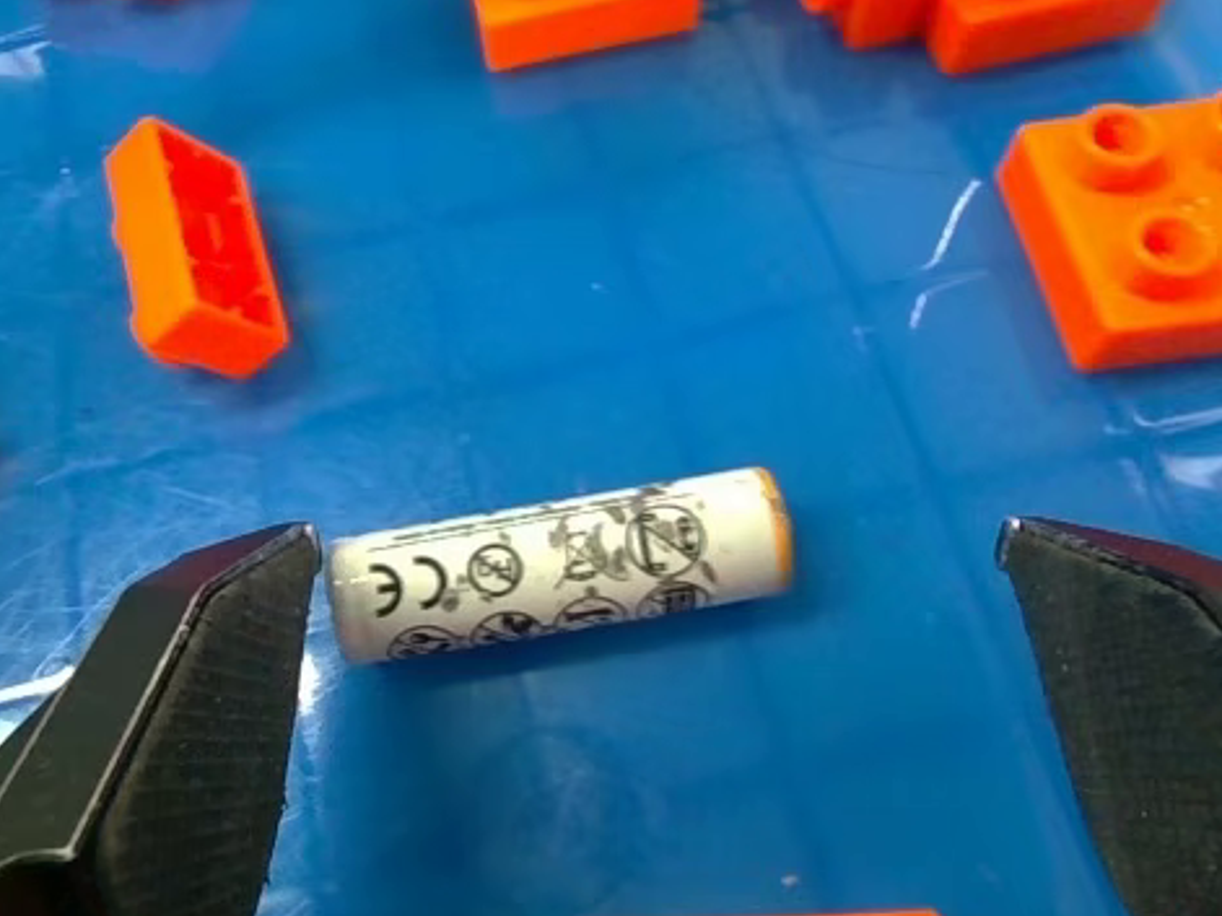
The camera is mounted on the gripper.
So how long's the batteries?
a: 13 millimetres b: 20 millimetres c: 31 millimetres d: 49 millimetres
d

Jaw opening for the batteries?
14 millimetres.

